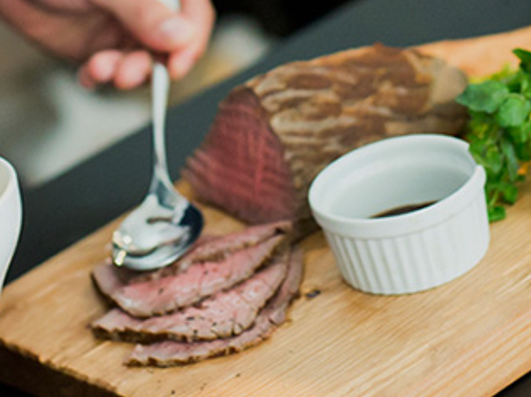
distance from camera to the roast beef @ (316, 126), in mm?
It's roughly 959mm from the lens.

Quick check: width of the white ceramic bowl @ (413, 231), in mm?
Maybe 78mm.

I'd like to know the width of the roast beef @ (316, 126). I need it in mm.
Best guess: 84mm.

